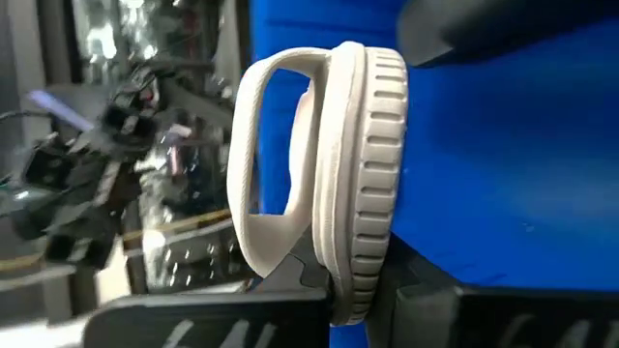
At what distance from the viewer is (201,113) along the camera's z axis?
0.675m

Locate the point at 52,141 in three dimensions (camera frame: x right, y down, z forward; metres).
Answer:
(-0.303, -0.037, 0.358)

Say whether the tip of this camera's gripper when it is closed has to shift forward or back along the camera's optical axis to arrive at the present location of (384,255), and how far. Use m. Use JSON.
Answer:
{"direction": "back", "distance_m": 0.037}

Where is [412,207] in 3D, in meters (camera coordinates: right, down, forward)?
(0.127, 0.044, 0.413)

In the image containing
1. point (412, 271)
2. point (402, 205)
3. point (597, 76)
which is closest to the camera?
point (412, 271)

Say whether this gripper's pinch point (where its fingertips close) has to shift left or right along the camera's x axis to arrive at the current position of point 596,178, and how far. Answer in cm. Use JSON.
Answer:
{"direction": "right", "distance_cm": 19.0}

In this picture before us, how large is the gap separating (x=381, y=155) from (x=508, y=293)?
0.038 metres

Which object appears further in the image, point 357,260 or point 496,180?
point 496,180

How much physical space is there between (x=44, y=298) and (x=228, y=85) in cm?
303.5

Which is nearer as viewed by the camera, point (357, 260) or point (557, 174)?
point (357, 260)

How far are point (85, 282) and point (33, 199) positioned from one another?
10.817 feet

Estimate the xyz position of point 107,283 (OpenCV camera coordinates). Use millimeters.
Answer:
(-1975, 1043, 2951)

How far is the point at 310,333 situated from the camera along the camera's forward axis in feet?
0.120

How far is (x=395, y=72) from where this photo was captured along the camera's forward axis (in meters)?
0.072

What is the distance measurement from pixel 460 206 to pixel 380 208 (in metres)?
0.310

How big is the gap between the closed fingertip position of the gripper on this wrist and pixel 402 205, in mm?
337

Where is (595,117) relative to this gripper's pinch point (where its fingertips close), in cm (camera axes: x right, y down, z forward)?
(18.8, -5.9, 11.1)

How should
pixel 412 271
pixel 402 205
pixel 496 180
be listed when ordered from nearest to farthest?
pixel 412 271 → pixel 496 180 → pixel 402 205

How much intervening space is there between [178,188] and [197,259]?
2.573ft

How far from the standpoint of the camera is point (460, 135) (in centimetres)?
33.4

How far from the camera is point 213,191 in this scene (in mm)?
3418

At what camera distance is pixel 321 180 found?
72mm

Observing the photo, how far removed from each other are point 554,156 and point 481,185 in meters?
0.078

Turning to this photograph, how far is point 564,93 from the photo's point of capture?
0.237m

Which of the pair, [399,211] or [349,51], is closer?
[349,51]

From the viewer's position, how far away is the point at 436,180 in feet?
1.225

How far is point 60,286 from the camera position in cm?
278.0
